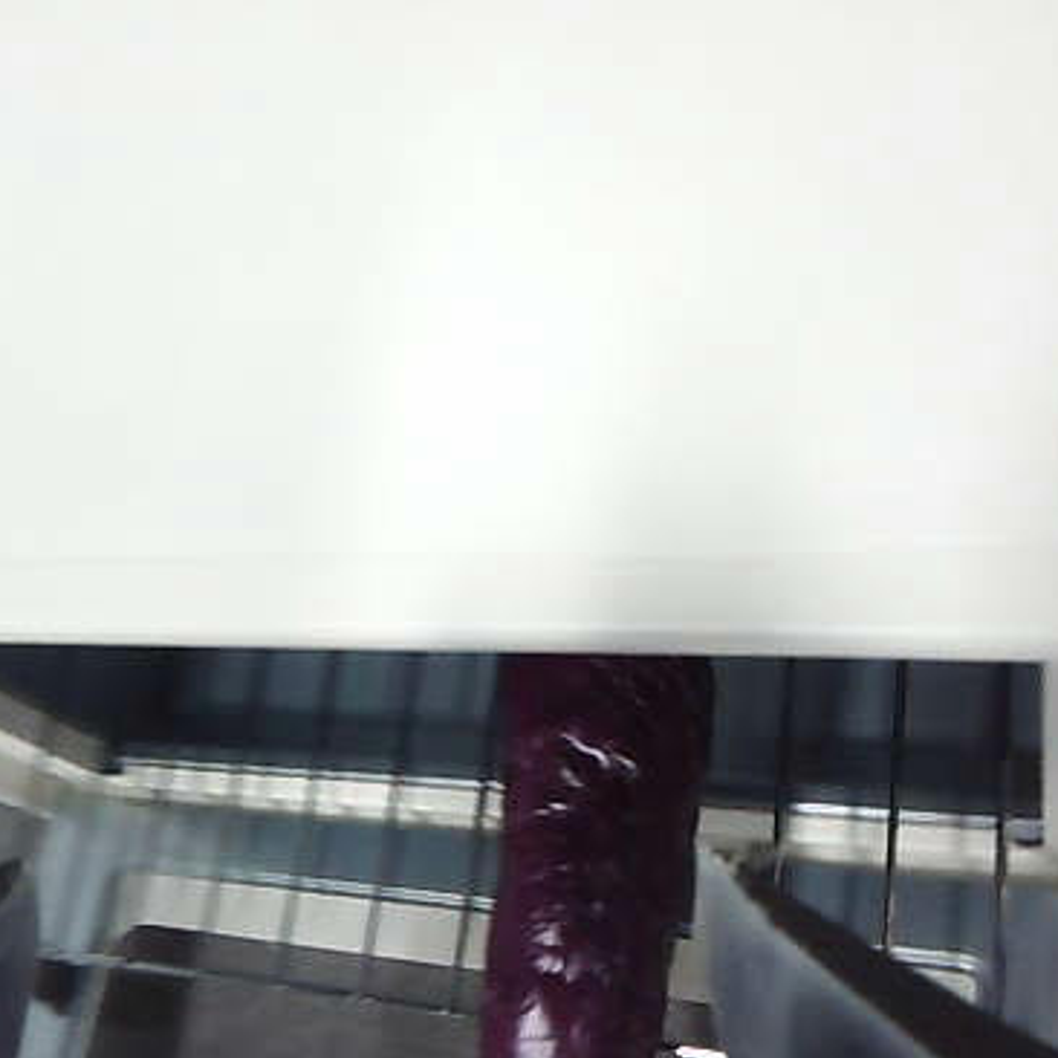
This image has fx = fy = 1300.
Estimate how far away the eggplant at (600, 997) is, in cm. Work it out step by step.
Real size ≈ 3.6 cm
Edges: (485, 989), (667, 1003)
Size in pixels = √((667 - 485)² + (1003 - 989)²) = 183 px
Depth = focal length · real size / size in pixels = 1300 · 3.6 / 183 = 25.6 cm
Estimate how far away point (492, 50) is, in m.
0.215
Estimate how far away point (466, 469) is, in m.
0.191
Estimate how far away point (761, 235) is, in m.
0.182
